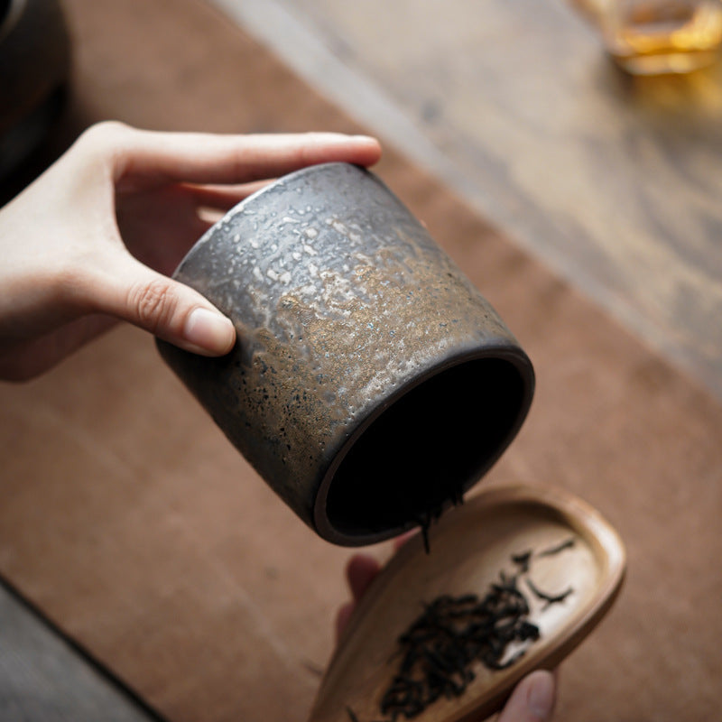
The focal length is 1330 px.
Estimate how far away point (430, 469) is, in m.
0.44
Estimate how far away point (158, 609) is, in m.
0.51
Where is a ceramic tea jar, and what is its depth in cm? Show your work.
Position in the image: (353, 356)
Opposite edges: (253, 196), (445, 507)
Apparent span = √((445 − 253)² + (507 − 196)²) = 365 px
True span ≈ 10.5 cm
Depth = focal length × true span ÷ apparent span = 1330 × 10.5 ÷ 365 = 38.3 cm
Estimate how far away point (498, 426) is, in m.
0.42
